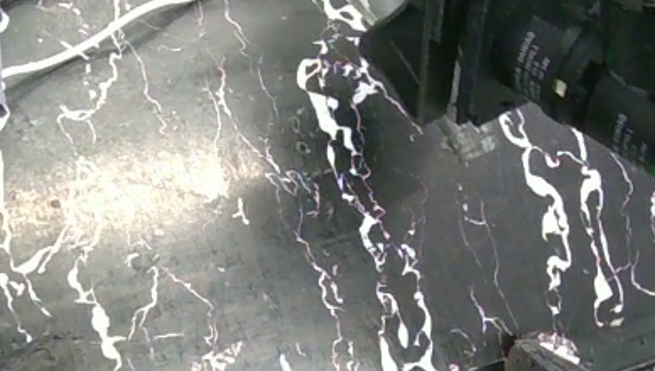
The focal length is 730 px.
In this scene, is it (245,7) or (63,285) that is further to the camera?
(245,7)

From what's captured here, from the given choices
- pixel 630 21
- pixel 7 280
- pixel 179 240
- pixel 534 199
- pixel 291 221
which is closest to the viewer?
pixel 630 21

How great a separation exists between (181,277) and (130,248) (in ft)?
0.10

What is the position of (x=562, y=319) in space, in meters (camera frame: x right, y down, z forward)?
(0.162, 0.093, 0.502)

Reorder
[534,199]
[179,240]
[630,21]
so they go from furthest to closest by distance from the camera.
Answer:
[534,199] → [179,240] → [630,21]

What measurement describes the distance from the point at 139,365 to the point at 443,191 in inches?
8.78

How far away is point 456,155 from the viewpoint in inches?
19.39

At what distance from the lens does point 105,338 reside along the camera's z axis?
0.38 m

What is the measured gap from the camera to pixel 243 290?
41.6cm

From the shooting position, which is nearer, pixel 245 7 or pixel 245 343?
pixel 245 343

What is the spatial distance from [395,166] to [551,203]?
0.403ft

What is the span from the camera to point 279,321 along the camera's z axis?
42.1 centimetres

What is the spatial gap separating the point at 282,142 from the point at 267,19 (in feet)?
0.25

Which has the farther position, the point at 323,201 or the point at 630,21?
the point at 323,201

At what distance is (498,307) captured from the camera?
0.48m

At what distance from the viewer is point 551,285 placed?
50.3 centimetres

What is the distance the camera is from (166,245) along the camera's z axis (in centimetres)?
40.4

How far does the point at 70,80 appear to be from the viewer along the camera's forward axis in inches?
15.83

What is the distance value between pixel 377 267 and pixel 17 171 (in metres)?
0.21

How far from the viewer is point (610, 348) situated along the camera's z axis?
0.52 m

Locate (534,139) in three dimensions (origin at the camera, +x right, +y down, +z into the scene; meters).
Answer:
(0.143, -0.031, 0.521)

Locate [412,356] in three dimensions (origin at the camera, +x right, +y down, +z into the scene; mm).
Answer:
(53, 108, 451)

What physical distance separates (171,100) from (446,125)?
7.17 inches
